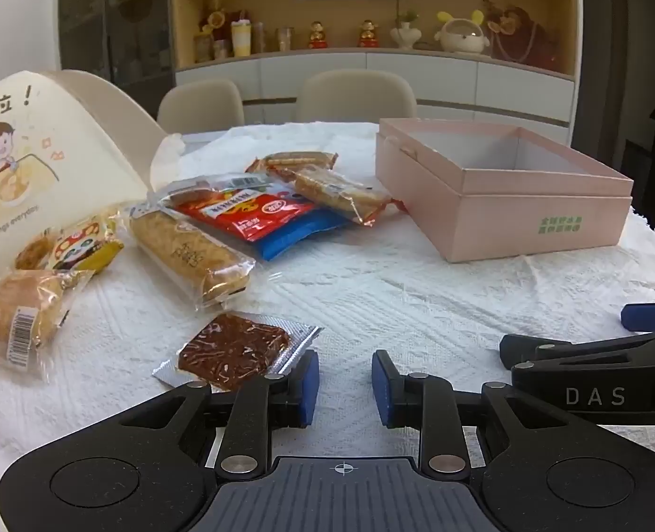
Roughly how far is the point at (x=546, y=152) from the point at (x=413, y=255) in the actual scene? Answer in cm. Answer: Approx. 24.9 cm
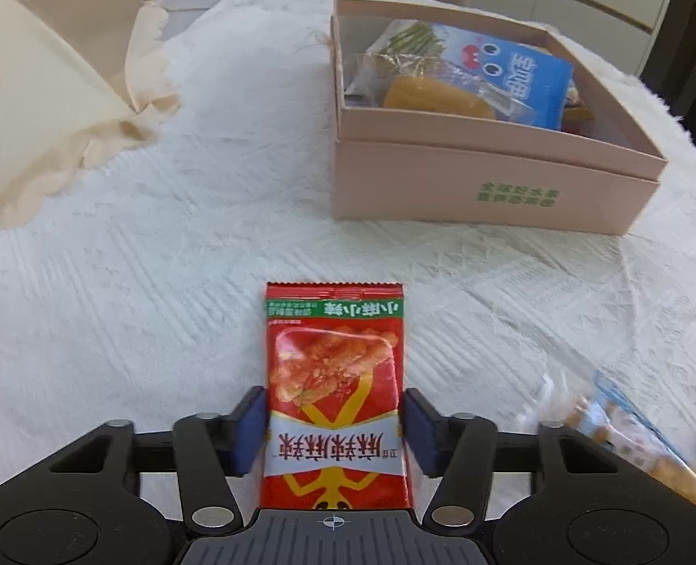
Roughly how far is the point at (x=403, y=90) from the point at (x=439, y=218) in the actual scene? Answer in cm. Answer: Approx. 7.7 cm
